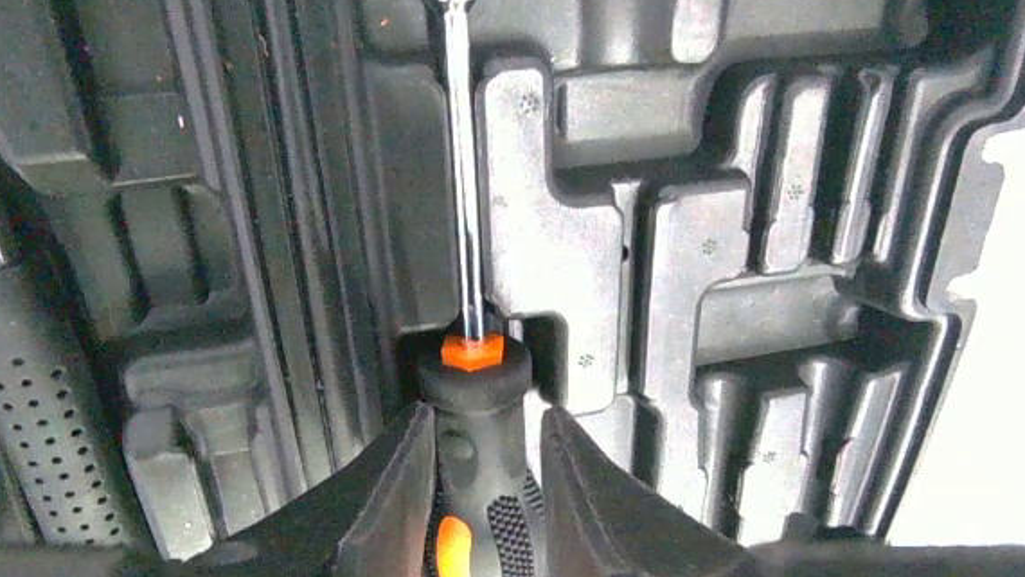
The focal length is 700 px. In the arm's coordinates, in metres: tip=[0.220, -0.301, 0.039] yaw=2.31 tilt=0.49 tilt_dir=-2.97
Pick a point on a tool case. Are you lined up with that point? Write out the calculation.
Tool case: pixel (745, 92)
Going straight down, the gripper lands at: (483, 417)
Error right in the image: about 0.058 m
Error up in the image: about 0.064 m
Image right, in the arm's axes = (cos(yaw), sin(yaw)) = (cos(2.31), sin(2.31)) = (-0.674, 0.739)
Image up, in the arm's axes = (-sin(yaw), cos(yaw)) = (-0.739, -0.674)
Move = error right * image right + error up * image up = 0.058 * (-0.674, 0.739) + 0.064 * (-0.739, -0.674) = (-0.086, 0.000) m
Target = tip + move = (0.220, -0.301) + (-0.086, 0.000) = (0.134, -0.301) m
Distance to move = sqrt((-0.086)^2 + 0.000^2) = 0.086 m
Lined up (within 0.02 m)? 0.086 >= 0.02, so no
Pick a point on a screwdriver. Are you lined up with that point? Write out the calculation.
Screwdriver: pixel (479, 380)
Going straight down, the gripper lands at: (483, 417)
Error right in the image: about -0.001 m
Error up in the image: about 0.009 m
Image right, in the arm's axes = (cos(yaw), sin(yaw)) = (cos(2.31), sin(2.31)) = (-0.674, 0.739)
Image up, in the arm's axes = (-sin(yaw), cos(yaw)) = (-0.739, -0.674)
Move = error right * image right + error up * image up = -0.001 * (-0.674, 0.739) + 0.009 * (-0.739, -0.674) = (-0.006, -0.007) m
Target = tip + move = (0.220, -0.301) + (-0.006, -0.007) = (0.214, -0.308) m
Distance to move = sqrt((-0.006)^2 + (-0.007)^2) = 0.009 m
Lined up (within 0.02 m)? 0.009 < 0.02, so yes
